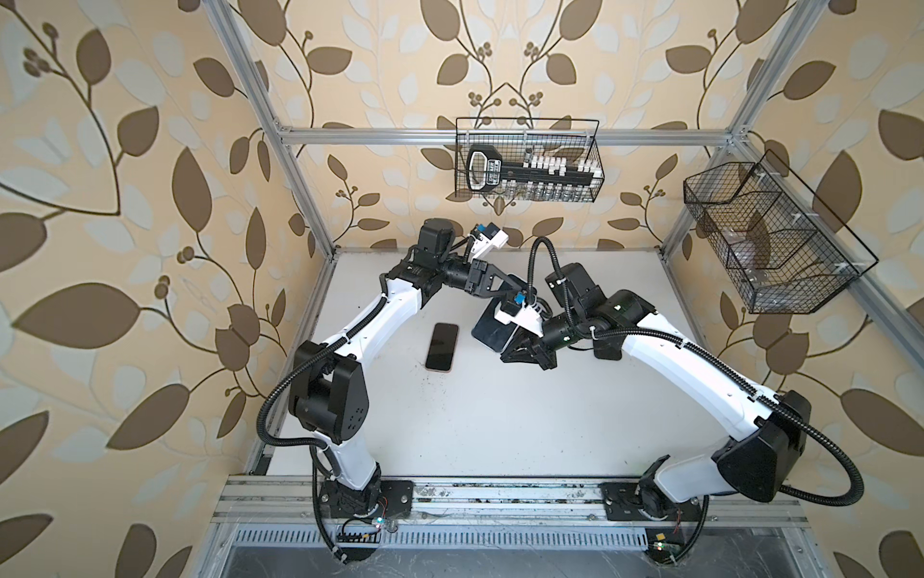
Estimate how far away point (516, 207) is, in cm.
112.4
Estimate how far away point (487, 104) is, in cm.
88.4
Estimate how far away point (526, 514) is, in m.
0.742
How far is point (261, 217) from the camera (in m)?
0.899
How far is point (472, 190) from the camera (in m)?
0.891
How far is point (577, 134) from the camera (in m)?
0.914
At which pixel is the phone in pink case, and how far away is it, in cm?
(441, 352), 96.9 cm
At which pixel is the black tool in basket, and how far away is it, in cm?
(486, 171), 85.3 cm
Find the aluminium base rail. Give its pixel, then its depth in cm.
(405, 511), 73.9 cm
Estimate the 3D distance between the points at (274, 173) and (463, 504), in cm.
96.2
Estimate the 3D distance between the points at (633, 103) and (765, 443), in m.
0.797
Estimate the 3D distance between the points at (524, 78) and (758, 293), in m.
0.671
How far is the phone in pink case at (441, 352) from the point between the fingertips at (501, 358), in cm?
31.3
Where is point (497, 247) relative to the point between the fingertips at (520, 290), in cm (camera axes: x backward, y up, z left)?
-1.6, 8.6, 4.3
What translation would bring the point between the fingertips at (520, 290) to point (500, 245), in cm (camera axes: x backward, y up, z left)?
-1.7, 8.9, 3.7
